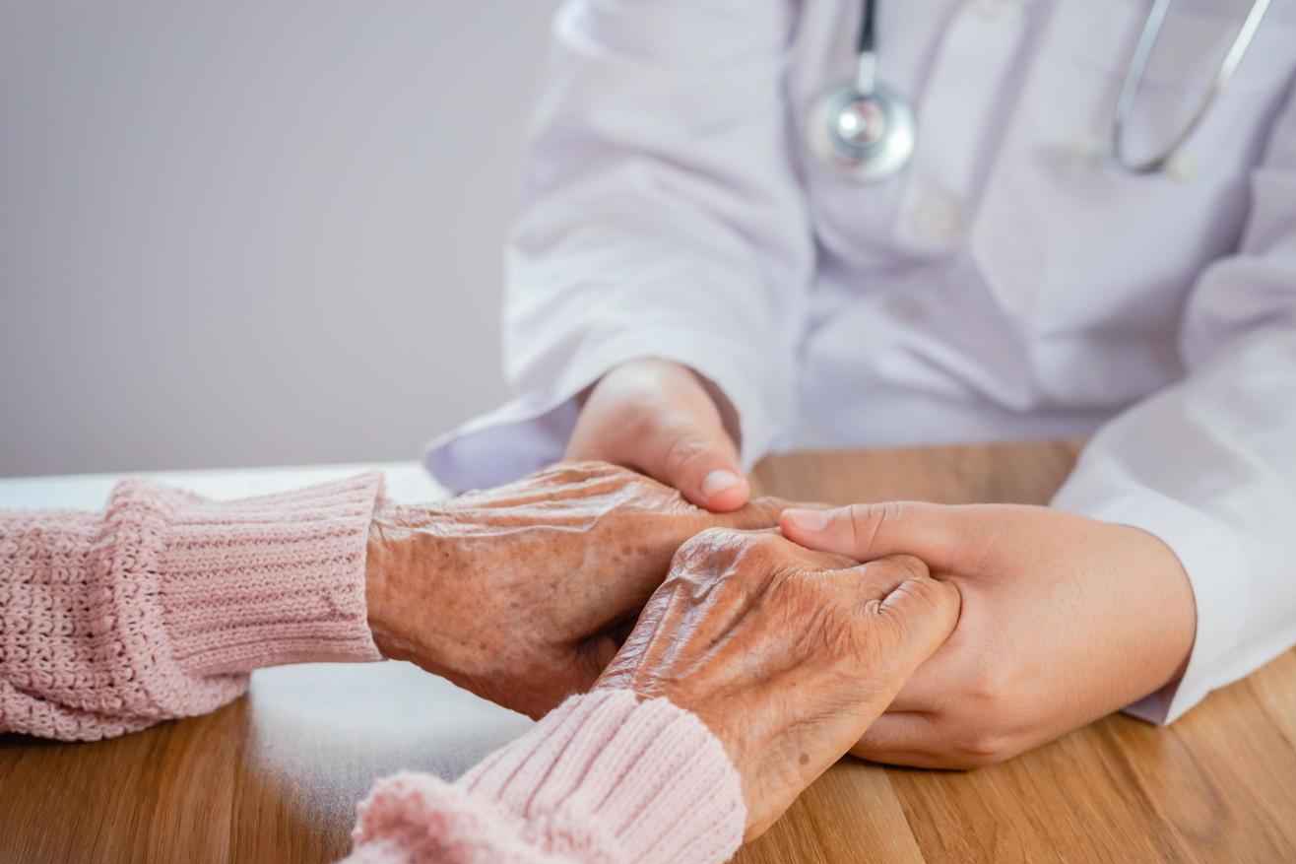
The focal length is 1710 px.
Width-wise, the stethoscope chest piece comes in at 5 centimeters.
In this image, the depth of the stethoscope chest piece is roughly 71 centimeters.
